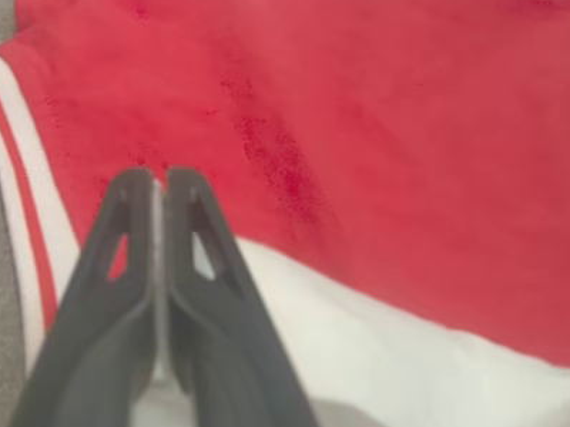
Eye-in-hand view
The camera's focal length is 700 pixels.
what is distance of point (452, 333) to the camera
Around 17.6 cm.
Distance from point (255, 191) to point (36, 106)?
About 6.5 cm, straight-line.
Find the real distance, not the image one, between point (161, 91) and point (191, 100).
That's roughly 0.9 cm.
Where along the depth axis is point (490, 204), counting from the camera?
The depth is 21.4 cm.
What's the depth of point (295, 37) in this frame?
Approximately 22.9 cm.
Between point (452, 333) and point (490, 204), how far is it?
They're about 5.3 cm apart.
